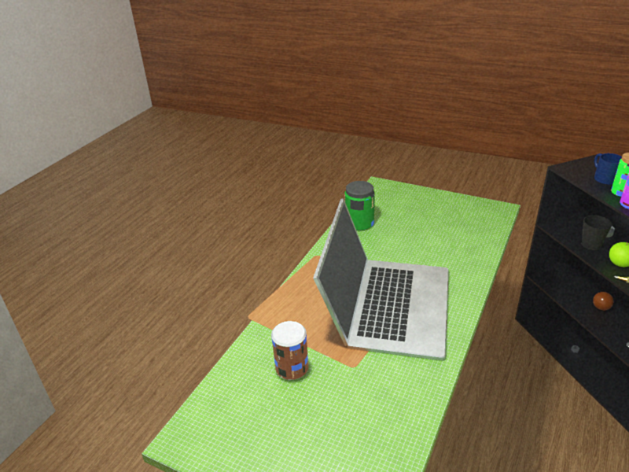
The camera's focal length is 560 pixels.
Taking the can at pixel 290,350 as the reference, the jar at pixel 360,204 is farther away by 0.46 metres.
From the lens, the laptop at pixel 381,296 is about 1.41 metres away.
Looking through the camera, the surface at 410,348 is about 1.26 metres away.
